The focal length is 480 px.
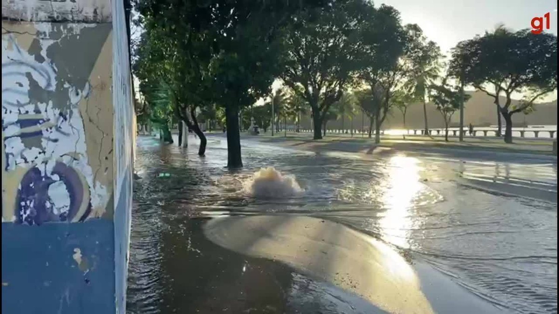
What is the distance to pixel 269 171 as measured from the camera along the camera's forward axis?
1080 centimetres

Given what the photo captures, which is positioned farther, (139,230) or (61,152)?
(139,230)

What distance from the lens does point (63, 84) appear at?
94.1 inches

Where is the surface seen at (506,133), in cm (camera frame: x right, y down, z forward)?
(1665, -175, 3534)

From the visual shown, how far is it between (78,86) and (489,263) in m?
4.59

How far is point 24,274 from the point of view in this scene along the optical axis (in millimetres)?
2342

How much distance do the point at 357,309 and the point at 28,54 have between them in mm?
2979

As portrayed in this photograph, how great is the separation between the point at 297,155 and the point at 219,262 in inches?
714

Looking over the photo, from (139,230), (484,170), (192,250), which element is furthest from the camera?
(484,170)

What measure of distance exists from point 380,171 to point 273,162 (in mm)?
4988

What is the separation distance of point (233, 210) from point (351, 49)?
29.2 metres

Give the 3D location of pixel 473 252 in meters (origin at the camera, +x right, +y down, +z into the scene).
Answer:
(2.29, 1.13, 5.67)

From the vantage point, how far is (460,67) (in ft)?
111

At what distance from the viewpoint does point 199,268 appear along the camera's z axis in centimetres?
484

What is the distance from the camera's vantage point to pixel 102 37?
241 centimetres

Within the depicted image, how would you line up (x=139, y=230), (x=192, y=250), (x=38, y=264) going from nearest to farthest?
(x=38, y=264) < (x=192, y=250) < (x=139, y=230)

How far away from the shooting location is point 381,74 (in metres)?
37.6

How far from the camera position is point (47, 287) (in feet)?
7.76

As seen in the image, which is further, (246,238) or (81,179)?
(246,238)

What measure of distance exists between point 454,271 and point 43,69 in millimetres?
4296

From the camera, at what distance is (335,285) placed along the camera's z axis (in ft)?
14.6

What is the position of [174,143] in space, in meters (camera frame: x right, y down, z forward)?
(-8.34, -1.04, 38.38)
